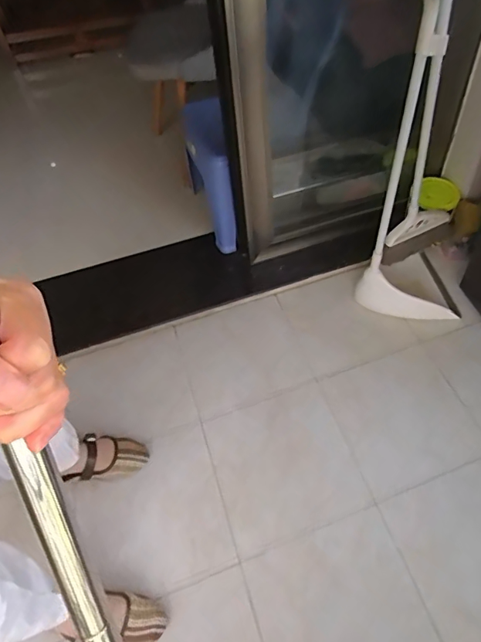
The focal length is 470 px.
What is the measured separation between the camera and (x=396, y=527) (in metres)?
0.983

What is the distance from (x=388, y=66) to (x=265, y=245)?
0.549 metres

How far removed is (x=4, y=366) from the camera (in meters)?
0.228

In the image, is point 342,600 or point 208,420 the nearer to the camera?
point 342,600

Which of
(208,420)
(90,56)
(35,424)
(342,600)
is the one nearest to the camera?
(35,424)

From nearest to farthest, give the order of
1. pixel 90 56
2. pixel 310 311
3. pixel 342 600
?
pixel 342 600, pixel 310 311, pixel 90 56

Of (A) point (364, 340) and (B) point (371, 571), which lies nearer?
(B) point (371, 571)

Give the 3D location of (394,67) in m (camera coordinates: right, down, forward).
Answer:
(0.366, -0.600, 1.015)

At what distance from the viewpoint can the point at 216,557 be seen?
998mm

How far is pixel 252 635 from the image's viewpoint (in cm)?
92.9

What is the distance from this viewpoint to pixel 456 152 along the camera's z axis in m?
1.385

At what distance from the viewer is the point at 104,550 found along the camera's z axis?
3.332ft

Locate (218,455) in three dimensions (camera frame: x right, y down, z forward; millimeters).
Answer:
(-45, 292, 1089)

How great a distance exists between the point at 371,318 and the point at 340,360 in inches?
6.26

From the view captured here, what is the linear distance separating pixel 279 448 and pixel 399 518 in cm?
27.8

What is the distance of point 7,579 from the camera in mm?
715

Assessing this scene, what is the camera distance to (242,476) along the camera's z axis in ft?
3.482

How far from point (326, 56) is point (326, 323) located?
0.757 metres

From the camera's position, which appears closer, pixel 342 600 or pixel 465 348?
pixel 342 600

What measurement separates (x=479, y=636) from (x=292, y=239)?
1015 mm

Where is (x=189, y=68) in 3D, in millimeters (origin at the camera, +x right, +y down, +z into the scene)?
(-145, -719, 1248)

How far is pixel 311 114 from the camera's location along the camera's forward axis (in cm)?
137.8

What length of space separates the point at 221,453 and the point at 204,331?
0.337 meters
